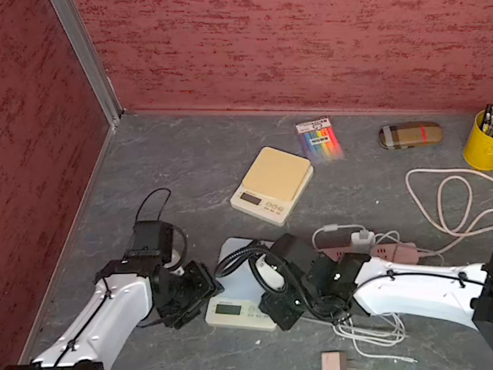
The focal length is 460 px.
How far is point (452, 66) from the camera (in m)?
1.15
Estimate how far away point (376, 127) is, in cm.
119.6
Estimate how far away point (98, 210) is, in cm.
104.1
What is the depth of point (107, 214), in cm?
103.8
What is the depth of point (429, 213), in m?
1.04
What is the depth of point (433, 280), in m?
0.55
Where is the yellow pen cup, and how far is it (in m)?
(491, 132), 1.023 m
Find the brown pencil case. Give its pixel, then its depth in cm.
(402, 134), 116.1 cm
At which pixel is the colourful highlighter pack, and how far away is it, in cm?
(319, 143), 115.6 cm
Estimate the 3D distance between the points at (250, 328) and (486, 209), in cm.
57.6
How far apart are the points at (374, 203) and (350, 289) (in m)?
0.46
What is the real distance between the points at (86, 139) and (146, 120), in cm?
15.8
